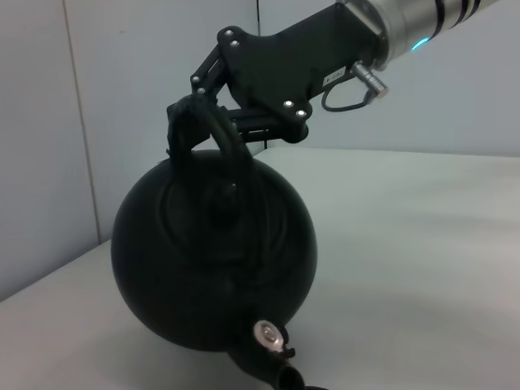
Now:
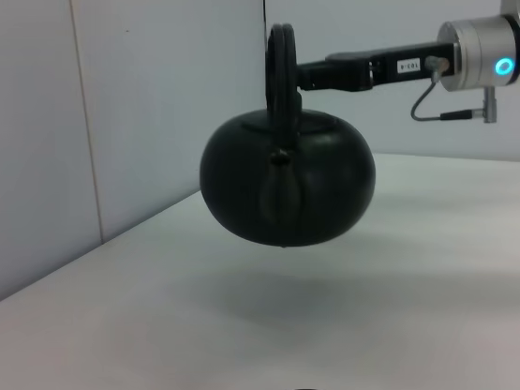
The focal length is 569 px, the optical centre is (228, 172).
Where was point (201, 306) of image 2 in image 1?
hidden
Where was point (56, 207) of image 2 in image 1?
[51, 209]
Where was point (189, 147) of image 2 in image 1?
hidden
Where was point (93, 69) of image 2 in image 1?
[86, 71]
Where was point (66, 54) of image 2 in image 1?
[58, 57]
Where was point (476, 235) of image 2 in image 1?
[469, 233]
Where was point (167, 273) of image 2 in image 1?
hidden
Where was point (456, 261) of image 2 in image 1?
[449, 258]
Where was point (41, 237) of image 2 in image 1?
[36, 239]
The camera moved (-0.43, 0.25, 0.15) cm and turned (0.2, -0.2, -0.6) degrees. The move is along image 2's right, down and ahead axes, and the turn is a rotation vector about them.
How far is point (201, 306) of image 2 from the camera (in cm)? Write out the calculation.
Match in image 1: hidden, so can't triangulate
Estimated depth ≈ 46.1 cm
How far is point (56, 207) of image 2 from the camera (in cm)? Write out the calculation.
Match in image 1: (51, 209)
Lens distortion: small
With the camera's turn undone = (51, 209) rotated by (-0.2, 0.2, 0.6) degrees = (53, 209)
Shift in x = 53 - 56 = -3 px, too small to triangulate
Estimated depth ≈ 55.6 cm
